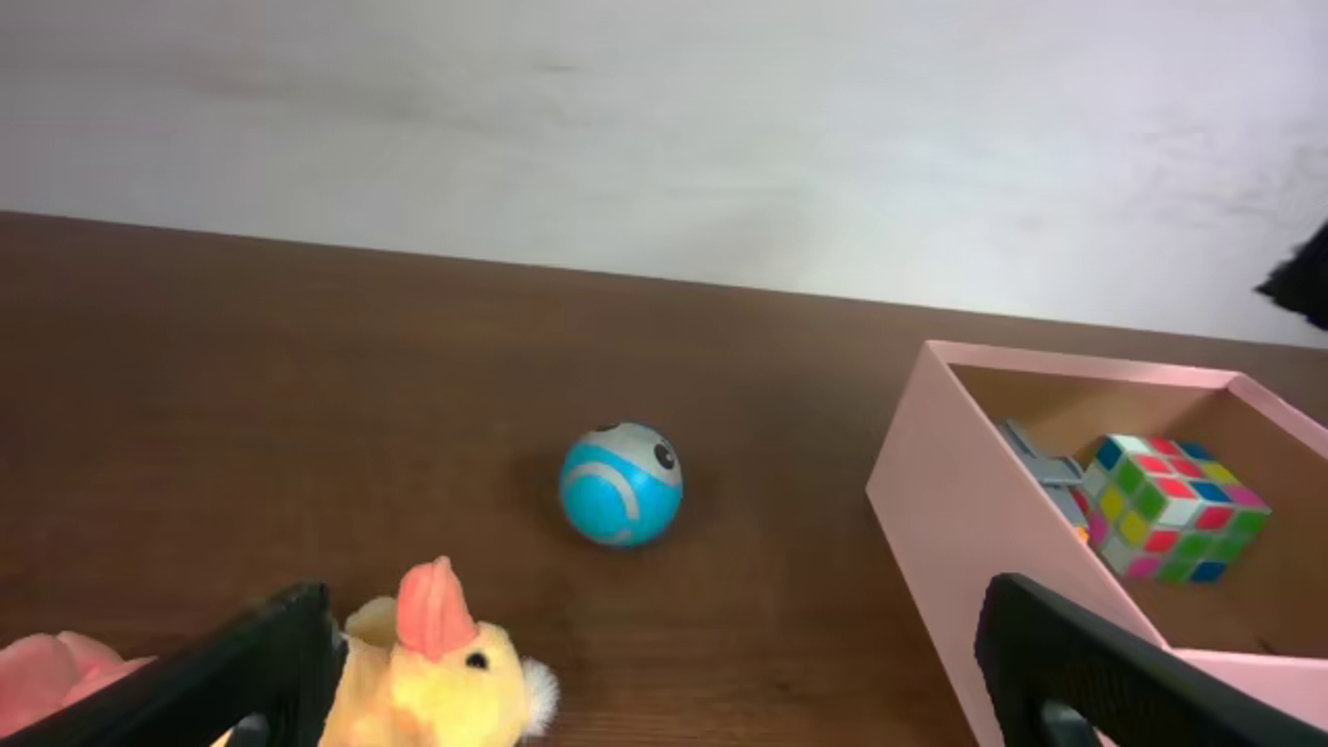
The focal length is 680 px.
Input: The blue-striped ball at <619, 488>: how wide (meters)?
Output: ~0.055 m.
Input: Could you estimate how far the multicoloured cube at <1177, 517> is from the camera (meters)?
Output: ~0.336 m.
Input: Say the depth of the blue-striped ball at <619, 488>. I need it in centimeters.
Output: ~29.7 cm.
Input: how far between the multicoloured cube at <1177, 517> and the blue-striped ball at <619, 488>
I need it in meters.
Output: ~0.282 m.
